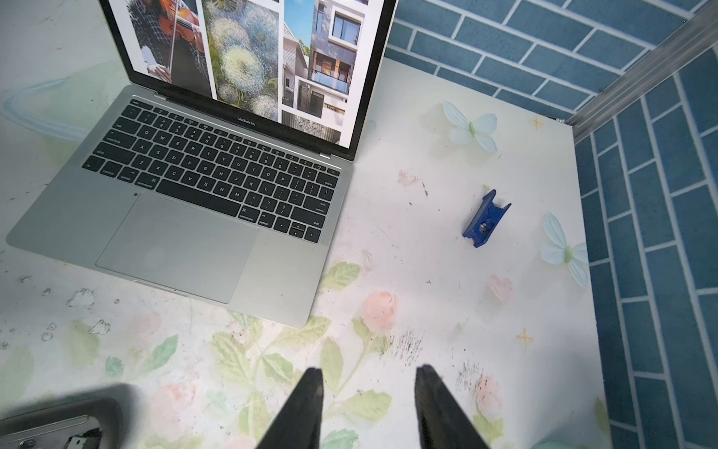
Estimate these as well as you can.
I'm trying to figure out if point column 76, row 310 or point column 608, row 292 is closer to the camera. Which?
point column 76, row 310
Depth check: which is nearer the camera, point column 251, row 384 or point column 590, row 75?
point column 251, row 384
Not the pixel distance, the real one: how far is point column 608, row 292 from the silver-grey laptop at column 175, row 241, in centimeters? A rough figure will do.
62
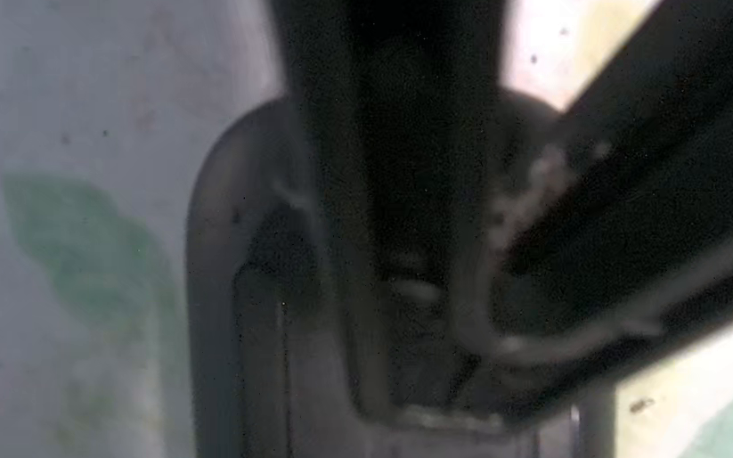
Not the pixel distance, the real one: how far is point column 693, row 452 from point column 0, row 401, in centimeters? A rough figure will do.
11
